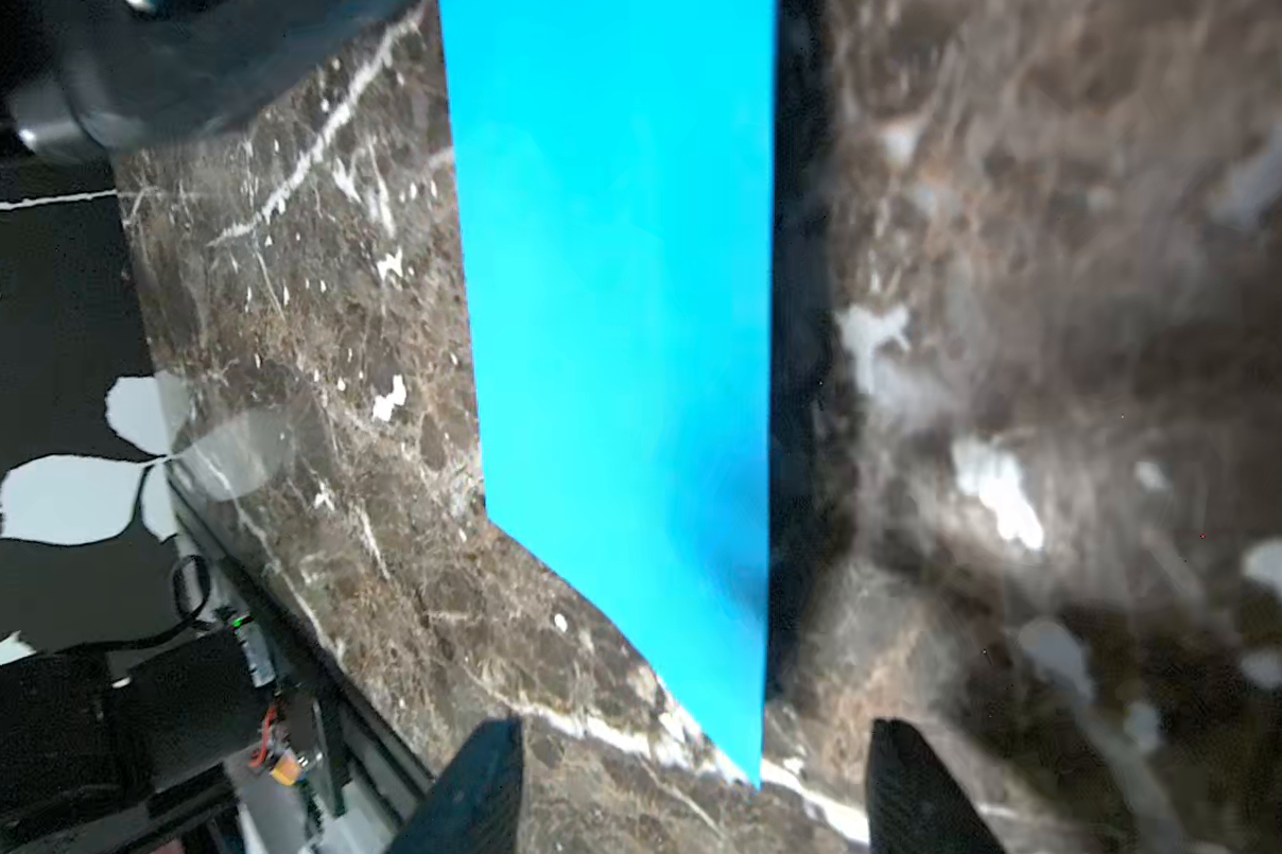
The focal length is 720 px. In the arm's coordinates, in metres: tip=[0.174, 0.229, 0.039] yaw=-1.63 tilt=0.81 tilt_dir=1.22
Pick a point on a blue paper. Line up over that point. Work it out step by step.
Blue paper: pixel (609, 14)
Spot straight below the gripper: (825, 633)
Error right in the image ≈ -0.043 m
Error up in the image ≈ 0.092 m
Image right, in the arm's axes = (cos(yaw), sin(yaw)) = (cos(-1.63), sin(-1.63)) = (-0.059, -0.998)
Image up, in the arm's axes = (-sin(yaw), cos(yaw)) = (0.998, -0.059)
Move = error right × image right + error up × image up = -0.043 × (-0.059, -0.998) + 0.092 × (0.998, -0.059) = (0.094, 0.037) m
New position = tip + move = (0.174, 0.229) + (0.094, 0.037) = (0.268, 0.266) m
Distance to move = √(0.094² + 0.037²) = 0.101 m
Lined up before moving (within 0.02 m)? 0.101 ≥ 0.02, so no
